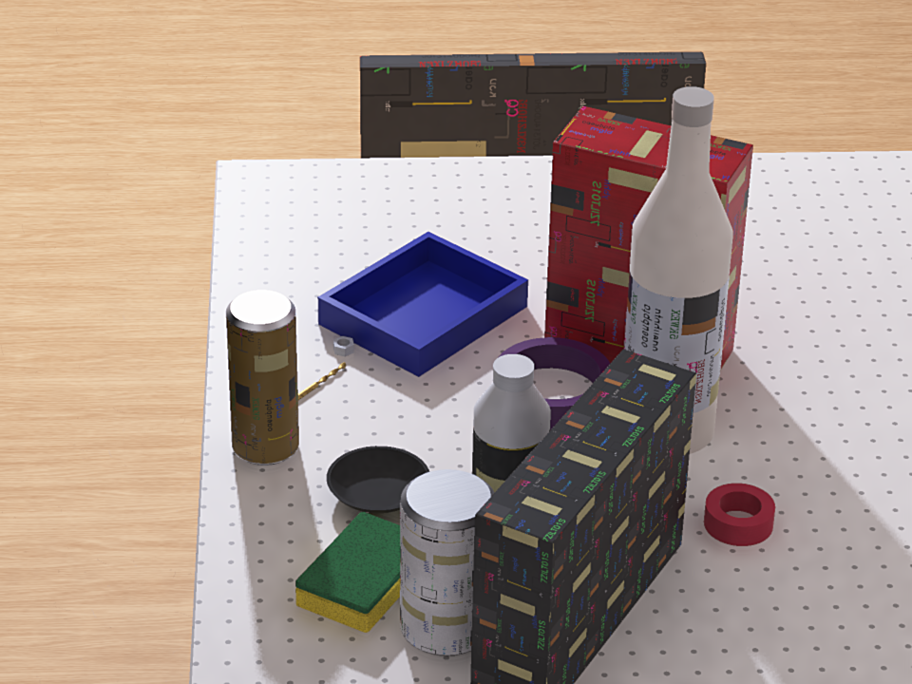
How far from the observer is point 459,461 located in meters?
1.913

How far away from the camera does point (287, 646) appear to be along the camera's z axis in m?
1.734

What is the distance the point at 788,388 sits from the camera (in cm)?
200.0

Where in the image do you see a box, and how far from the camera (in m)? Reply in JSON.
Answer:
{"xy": [582, 525], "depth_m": 1.624}

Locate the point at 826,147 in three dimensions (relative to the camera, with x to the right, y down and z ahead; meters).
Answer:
(0.604, -0.316, 3.980)

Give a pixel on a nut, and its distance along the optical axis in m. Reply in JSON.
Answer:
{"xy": [343, 346], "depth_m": 2.024}

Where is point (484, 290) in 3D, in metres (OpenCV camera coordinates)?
(0.024, -0.045, 2.106)

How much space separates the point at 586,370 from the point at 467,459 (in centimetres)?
14.8

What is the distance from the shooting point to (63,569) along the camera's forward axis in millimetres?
3083

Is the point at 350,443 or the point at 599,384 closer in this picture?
the point at 599,384

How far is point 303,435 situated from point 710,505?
33.0 centimetres

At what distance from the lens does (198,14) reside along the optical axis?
4.328 metres

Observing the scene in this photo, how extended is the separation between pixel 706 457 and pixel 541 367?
172 mm

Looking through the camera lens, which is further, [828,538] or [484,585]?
[828,538]

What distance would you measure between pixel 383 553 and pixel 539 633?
0.619ft

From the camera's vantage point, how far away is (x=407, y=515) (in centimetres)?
167.0

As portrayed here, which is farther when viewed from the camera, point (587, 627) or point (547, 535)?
point (587, 627)

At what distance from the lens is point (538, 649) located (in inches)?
64.59

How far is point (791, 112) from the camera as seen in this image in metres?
4.073
